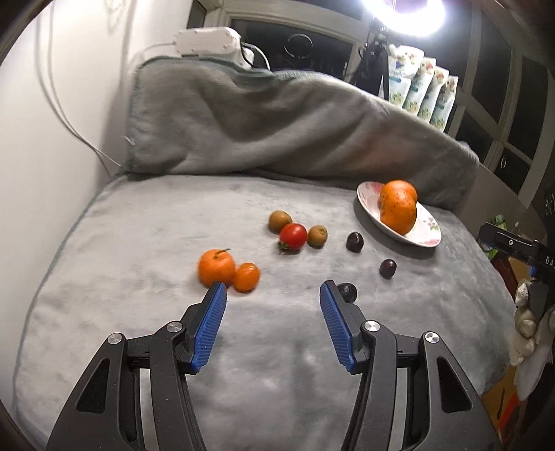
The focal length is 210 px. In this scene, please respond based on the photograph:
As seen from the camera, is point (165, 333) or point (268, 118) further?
point (268, 118)

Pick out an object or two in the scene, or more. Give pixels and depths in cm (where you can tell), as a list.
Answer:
- power strip (208, 40)
- white wall (41, 138)
- plate (426, 228): 32.5 cm
- mandarins (215, 267): 18.5 cm

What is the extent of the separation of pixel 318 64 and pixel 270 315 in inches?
50.89

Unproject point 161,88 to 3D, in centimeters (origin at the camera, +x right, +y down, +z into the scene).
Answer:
(-18.1, -22.8, 25.3)

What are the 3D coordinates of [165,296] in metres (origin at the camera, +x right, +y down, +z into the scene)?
(-0.099, 0.061, 0.172)

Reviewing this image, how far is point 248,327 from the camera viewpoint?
0.168 m

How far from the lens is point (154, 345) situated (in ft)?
0.201

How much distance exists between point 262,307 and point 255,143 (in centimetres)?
25.9

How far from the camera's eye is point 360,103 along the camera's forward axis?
29.8cm

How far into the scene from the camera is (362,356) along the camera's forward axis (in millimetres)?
64

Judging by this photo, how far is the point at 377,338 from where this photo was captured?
6.7 cm

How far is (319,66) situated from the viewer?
932 mm

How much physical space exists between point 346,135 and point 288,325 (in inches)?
12.41

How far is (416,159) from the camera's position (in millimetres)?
367

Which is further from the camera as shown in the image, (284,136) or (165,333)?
(284,136)

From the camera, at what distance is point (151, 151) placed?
283 millimetres

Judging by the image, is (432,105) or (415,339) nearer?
(415,339)

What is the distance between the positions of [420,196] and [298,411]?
1.696 feet
